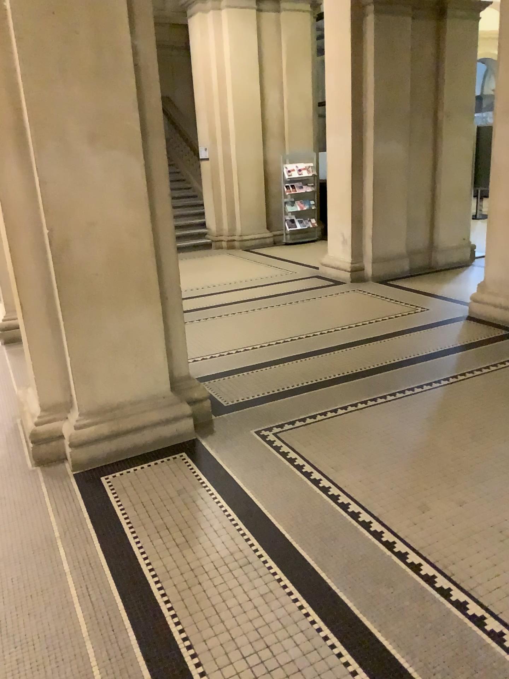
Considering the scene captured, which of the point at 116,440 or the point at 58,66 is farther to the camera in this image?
the point at 116,440

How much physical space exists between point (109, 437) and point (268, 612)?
148 cm

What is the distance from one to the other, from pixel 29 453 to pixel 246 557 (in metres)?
1.58

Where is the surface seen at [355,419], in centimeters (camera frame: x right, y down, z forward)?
(63, 54, 348)

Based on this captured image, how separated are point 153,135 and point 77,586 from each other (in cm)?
220

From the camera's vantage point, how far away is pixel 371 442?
125 inches

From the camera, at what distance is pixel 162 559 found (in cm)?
233

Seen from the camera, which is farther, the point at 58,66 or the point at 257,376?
the point at 257,376

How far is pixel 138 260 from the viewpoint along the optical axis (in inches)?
121

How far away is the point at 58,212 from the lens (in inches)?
111

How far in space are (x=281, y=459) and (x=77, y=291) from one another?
55.6 inches

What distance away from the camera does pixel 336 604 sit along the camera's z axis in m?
2.04

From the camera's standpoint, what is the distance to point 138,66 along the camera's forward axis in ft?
9.70

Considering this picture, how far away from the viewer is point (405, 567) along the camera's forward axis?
2205 mm

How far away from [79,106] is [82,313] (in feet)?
3.39

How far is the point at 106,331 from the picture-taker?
10.1ft

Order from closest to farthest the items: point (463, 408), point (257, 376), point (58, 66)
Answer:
1. point (58, 66)
2. point (463, 408)
3. point (257, 376)

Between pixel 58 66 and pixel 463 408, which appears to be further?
pixel 463 408

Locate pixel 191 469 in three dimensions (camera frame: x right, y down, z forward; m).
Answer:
(-0.34, 0.74, 3.04)

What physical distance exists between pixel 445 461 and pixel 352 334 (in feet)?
7.07

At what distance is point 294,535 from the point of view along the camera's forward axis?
7.99 feet

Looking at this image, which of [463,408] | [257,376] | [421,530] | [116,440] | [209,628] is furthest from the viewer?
[257,376]

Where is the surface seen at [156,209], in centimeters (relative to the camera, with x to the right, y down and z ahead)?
(-52, -66, 304)
